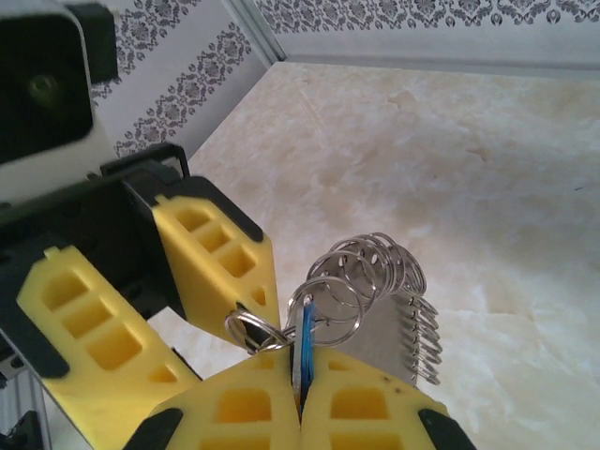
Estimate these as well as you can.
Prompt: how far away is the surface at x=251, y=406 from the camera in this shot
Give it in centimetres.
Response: 7.2

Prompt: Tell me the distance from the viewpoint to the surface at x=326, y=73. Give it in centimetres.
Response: 63.3

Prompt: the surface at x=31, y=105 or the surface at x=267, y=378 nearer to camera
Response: surface at x=267, y=378

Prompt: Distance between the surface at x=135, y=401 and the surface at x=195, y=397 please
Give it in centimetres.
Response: 2.9

